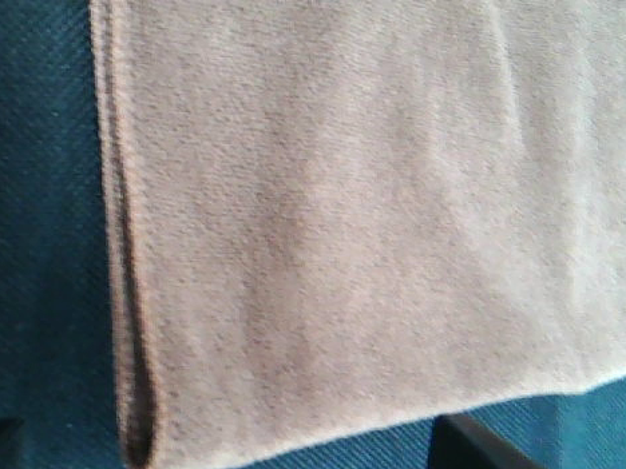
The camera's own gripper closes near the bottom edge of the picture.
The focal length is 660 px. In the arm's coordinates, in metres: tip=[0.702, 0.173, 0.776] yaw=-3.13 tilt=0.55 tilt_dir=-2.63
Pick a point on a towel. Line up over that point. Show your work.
Towel: pixel (367, 227)
Going straight down, the gripper lands at: (142, 404)
Gap right in the image ~ 0.071 m
Gap up in the image ~ 0.043 m
Image right, in the arm's axes = (cos(yaw), sin(yaw)) = (cos(-3.13), sin(-3.13)) = (-1.000, -0.012)
Image up, in the arm's axes = (-sin(yaw), cos(yaw)) = (0.012, -1.000)
Move = gap right * image right + gap up * image up = 0.071 * (-1.000, -0.012) + 0.043 * (0.012, -1.000) = (-0.070, -0.044) m
Goal = tip + move = (0.702, 0.173) + (-0.070, -0.044) = (0.632, 0.129) m
Length of the move = sqrt((-0.070)**2 + (-0.044)**2) = 0.083 m
Lined up already (within 0.02 m)? 0.083 >= 0.02, so no
